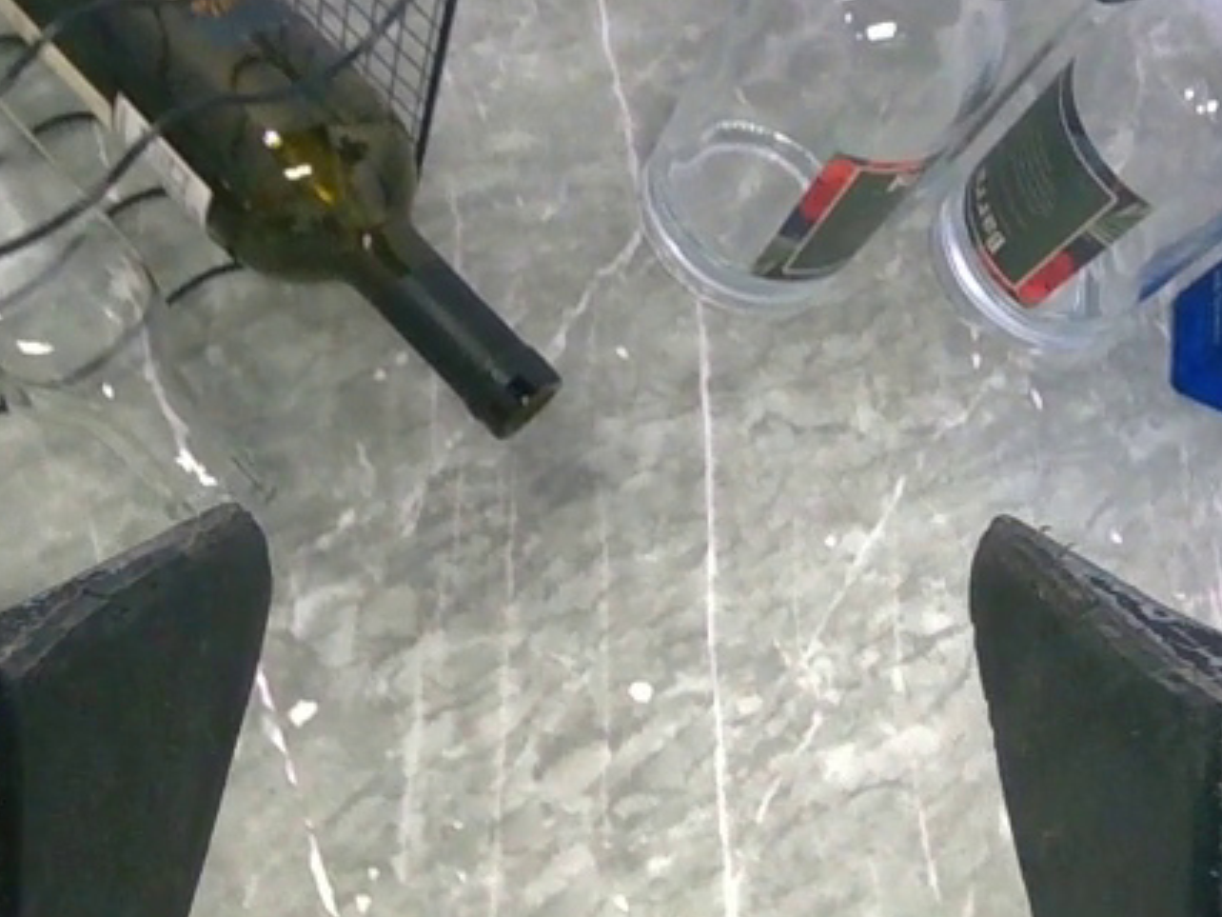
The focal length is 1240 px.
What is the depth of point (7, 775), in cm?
8.8
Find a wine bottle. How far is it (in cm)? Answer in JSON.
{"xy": [286, 152], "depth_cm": 39.1}
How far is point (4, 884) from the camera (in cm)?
8.8
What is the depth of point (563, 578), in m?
0.434
